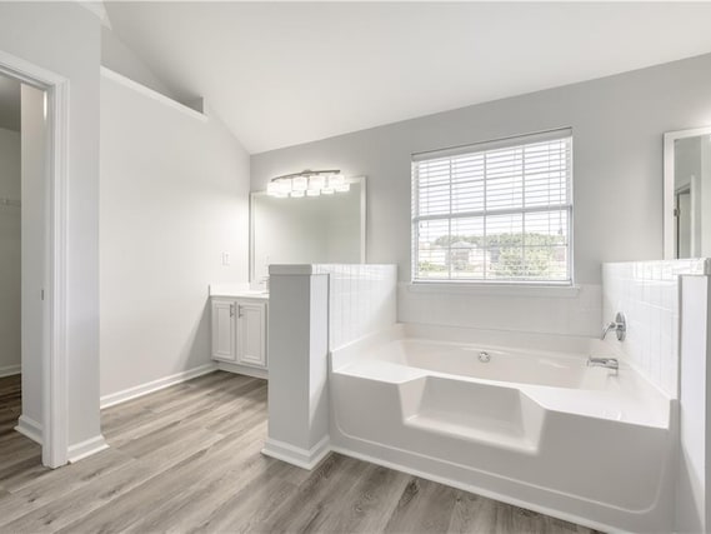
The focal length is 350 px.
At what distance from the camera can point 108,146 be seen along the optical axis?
2477 mm

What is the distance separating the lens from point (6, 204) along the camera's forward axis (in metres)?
3.17

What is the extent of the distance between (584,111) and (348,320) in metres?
2.18

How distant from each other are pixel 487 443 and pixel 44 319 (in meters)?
2.28

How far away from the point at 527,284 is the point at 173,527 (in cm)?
253

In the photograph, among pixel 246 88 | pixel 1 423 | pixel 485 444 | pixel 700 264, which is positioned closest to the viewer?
pixel 700 264

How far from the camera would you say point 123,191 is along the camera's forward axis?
2.58 m

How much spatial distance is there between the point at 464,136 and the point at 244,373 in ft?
9.40

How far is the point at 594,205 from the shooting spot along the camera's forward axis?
2.46 meters

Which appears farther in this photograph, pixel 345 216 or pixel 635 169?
pixel 345 216

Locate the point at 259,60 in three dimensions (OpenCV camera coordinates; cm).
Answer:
(-78, -166, 276)

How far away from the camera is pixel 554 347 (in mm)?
2531

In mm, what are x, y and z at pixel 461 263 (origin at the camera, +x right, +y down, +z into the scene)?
(860, -32, 2884)

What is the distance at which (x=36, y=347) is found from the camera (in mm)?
1999

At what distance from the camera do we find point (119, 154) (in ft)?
8.35

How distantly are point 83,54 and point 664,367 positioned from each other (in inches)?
127

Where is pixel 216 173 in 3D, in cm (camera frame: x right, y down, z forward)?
(-139, -94, 341)

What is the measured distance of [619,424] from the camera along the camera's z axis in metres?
1.45

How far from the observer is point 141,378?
2714mm

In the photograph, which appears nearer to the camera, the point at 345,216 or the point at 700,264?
the point at 700,264

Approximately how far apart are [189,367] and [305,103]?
2.62 m

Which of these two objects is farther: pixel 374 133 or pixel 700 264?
pixel 374 133

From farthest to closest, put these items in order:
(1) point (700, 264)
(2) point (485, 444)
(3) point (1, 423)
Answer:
(3) point (1, 423), (2) point (485, 444), (1) point (700, 264)
